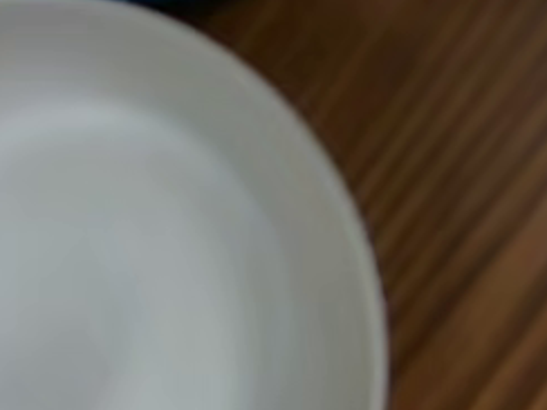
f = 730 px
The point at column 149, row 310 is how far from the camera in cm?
24.3
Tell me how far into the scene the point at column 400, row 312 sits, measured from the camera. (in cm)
23.5
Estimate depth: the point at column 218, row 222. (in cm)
24.0
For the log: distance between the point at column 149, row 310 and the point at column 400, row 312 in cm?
8.2
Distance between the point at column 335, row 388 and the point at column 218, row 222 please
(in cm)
6.6
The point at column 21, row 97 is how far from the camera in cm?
24.4
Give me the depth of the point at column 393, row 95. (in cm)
23.5
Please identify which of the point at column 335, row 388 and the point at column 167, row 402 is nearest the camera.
point at column 335, row 388
